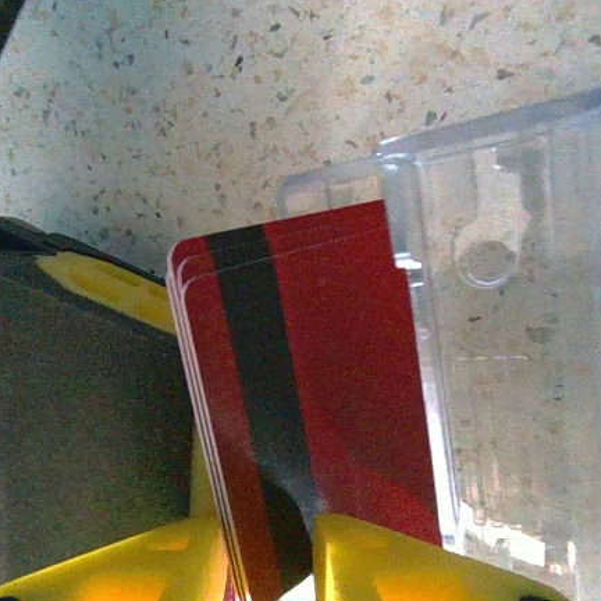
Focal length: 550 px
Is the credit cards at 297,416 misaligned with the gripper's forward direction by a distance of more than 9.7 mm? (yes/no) yes
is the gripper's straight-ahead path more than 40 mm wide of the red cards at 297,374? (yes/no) no
